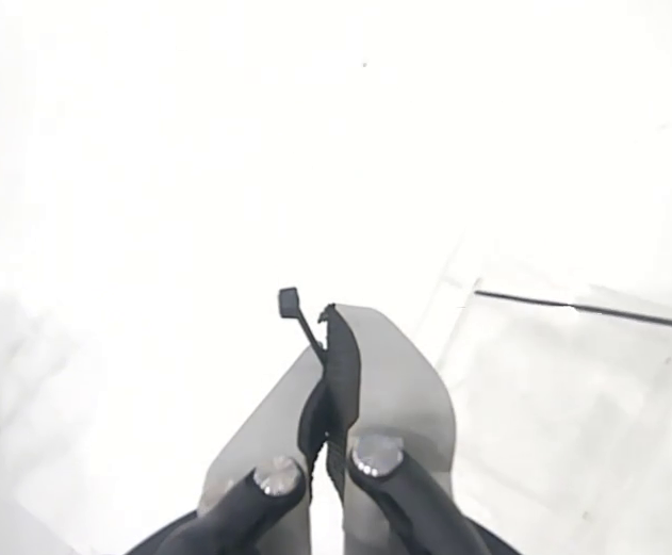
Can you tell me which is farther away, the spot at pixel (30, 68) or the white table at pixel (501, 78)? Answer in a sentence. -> Comparing the spot at pixel (30, 68) with the white table at pixel (501, 78), the object at greater depth is the spot at pixel (30, 68).
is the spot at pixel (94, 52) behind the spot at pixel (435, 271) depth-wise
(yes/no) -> yes
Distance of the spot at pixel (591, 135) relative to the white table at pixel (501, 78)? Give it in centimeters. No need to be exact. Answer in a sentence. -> A straight line from the white table at pixel (501, 78) to the spot at pixel (591, 135) would be 5 cm long.
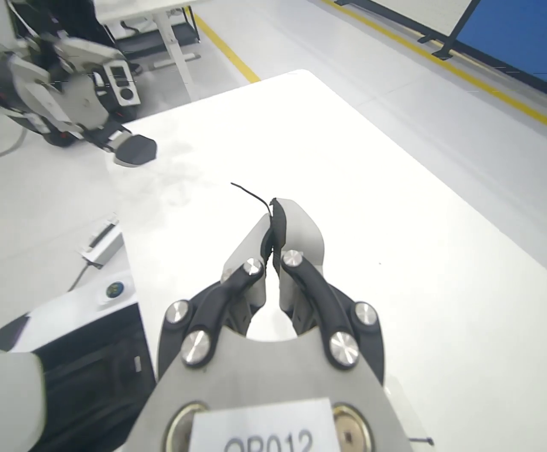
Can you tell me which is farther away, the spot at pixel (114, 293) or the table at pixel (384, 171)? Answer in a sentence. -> Comparing the spot at pixel (114, 293) with the table at pixel (384, 171), the object at greater depth is the spot at pixel (114, 293).
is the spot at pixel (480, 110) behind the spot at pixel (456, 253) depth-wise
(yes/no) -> yes
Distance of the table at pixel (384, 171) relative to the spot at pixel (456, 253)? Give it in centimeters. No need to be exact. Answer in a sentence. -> A straight line from the spot at pixel (456, 253) to the table at pixel (384, 171) would be 19 cm long.
